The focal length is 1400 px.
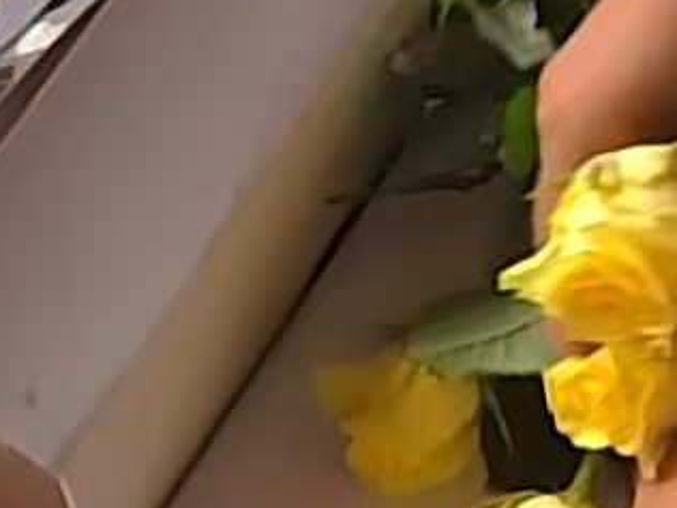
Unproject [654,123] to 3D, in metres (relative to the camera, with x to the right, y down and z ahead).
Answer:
(0.074, -0.030, 0.333)

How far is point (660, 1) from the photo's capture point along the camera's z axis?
1.098 ft

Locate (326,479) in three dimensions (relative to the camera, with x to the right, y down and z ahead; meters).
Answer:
(-0.004, 0.070, 0.436)

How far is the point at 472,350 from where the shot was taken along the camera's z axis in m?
0.386

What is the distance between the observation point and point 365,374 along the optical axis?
0.395 metres

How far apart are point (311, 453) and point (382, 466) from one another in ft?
0.187

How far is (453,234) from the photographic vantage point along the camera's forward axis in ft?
1.487

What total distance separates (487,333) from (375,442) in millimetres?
44

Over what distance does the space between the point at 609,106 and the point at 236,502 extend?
0.167m

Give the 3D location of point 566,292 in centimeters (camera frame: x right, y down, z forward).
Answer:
(5.1, 0.9, 31.5)

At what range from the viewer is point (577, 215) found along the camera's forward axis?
0.319m

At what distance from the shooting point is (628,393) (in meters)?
0.318

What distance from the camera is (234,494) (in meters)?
0.420

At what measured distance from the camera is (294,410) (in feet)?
1.445

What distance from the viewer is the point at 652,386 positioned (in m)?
0.318
